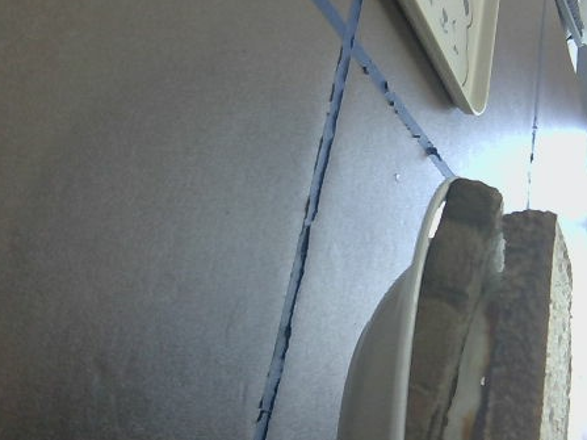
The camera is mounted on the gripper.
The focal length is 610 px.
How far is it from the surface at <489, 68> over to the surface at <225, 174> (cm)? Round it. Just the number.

38

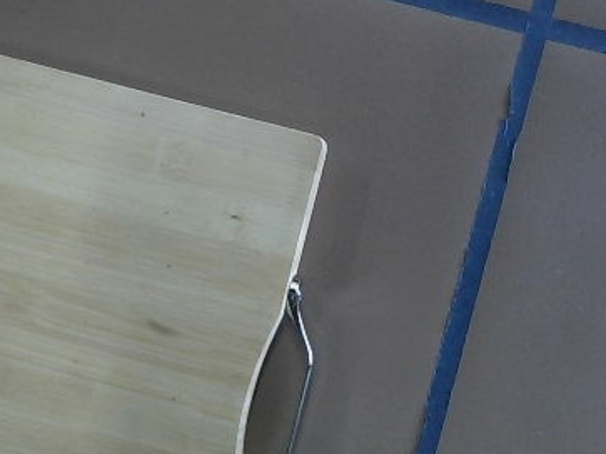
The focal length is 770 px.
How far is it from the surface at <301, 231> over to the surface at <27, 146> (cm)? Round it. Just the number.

13

